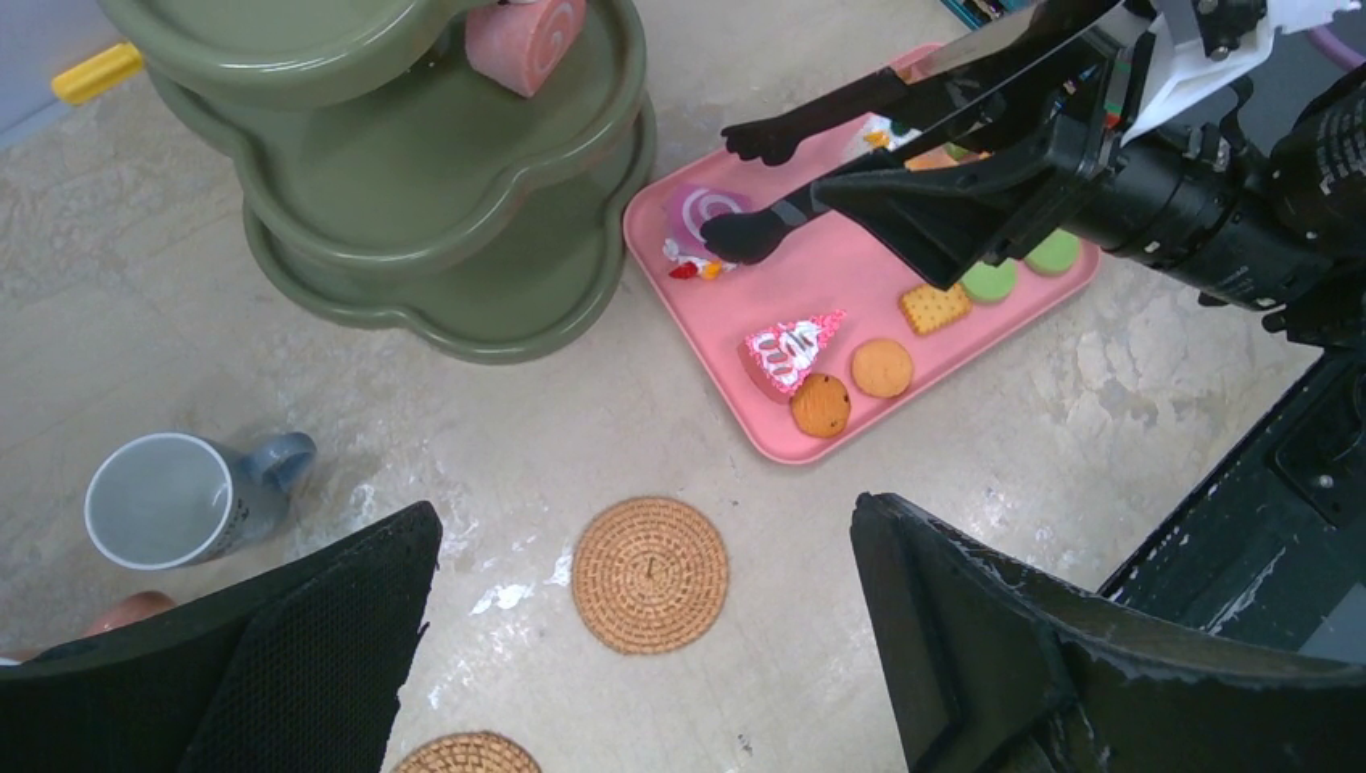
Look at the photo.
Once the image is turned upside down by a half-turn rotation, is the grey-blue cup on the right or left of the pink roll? right
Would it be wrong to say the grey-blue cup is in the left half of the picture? no
